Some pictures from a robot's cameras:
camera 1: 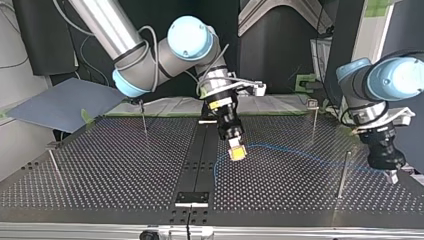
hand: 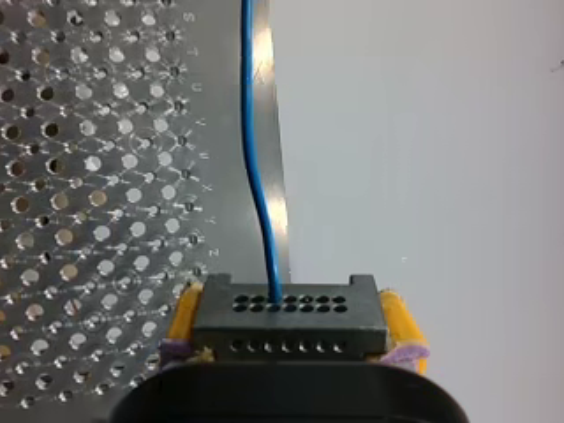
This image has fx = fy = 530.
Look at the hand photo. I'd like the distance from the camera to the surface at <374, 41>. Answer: 14.4 inches
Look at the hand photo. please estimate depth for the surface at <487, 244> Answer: 15.9 inches
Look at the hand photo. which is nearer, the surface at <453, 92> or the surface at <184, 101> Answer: the surface at <184, 101>
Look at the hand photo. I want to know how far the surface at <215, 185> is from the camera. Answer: 12.8 inches
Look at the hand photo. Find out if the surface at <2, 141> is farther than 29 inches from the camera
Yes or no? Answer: no
